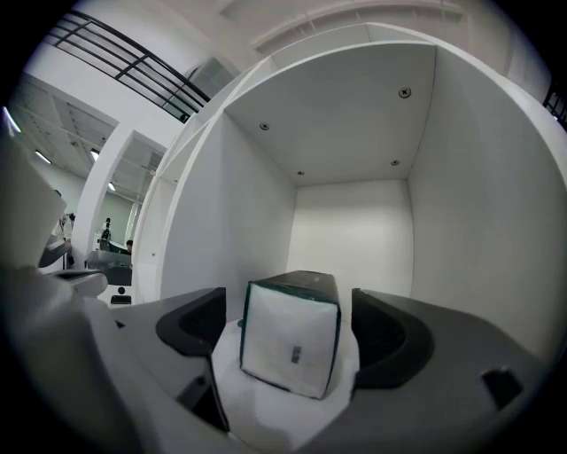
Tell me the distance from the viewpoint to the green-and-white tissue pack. Roughly 7.5 cm.
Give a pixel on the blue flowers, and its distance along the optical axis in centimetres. I don't see any blue flowers in this image.
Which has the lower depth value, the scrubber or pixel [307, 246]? The camera can't see the scrubber from here.
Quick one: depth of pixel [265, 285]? Roughly 10.0 cm.
